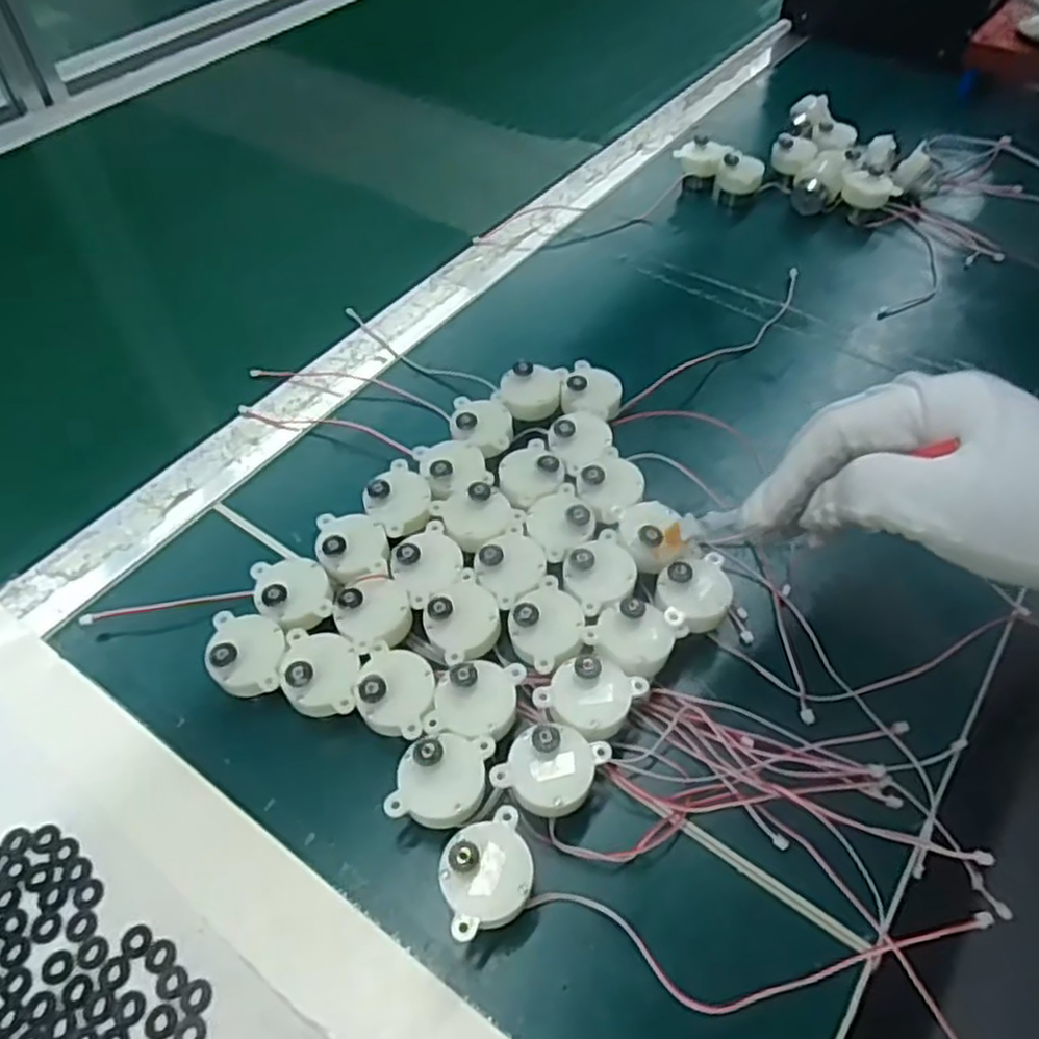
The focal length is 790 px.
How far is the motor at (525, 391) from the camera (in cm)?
42.5
